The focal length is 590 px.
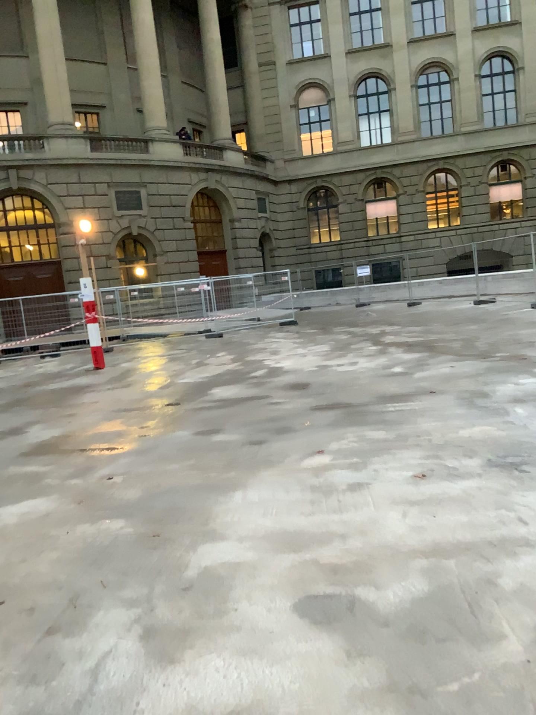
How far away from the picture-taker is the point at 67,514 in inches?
143

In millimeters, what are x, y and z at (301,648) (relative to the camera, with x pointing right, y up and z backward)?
(121, -1039, -2070)

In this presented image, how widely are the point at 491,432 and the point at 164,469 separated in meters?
2.47

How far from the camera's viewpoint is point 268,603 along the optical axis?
2373 millimetres

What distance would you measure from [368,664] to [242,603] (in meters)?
0.62

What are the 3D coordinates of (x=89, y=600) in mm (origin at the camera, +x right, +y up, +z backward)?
(-760, -1074, -2545)

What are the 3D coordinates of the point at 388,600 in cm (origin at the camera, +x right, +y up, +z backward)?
(47, -97, -230)

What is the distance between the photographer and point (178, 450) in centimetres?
493

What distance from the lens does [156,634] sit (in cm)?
225

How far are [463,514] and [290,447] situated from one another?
6.17ft

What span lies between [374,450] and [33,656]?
2782 mm

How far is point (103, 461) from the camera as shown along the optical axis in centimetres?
482

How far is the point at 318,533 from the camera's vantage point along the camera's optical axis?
2982 mm

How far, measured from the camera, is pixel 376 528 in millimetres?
2969

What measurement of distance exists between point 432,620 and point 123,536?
5.66 ft

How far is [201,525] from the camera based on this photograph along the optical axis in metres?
3.25

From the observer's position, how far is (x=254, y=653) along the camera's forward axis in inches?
81.5
